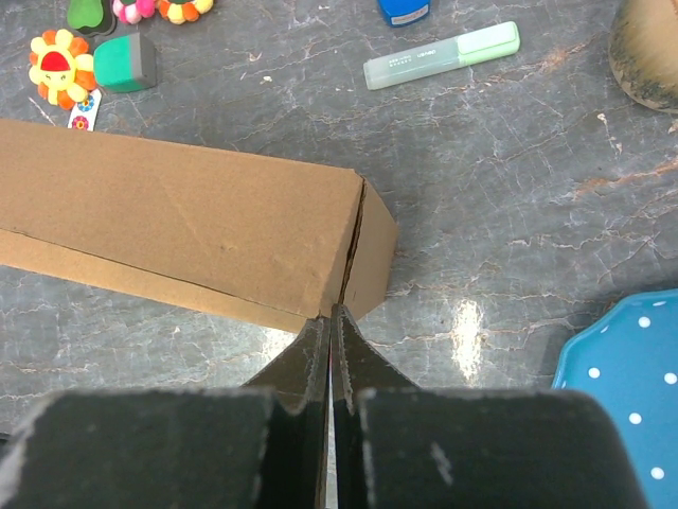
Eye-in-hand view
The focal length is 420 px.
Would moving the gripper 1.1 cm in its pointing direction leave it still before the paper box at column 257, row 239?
yes
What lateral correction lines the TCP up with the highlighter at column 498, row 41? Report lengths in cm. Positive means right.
12.3
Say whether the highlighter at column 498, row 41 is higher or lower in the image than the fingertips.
higher
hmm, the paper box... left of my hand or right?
left
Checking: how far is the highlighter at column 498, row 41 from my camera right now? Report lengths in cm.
30.4
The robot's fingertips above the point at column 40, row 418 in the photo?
yes
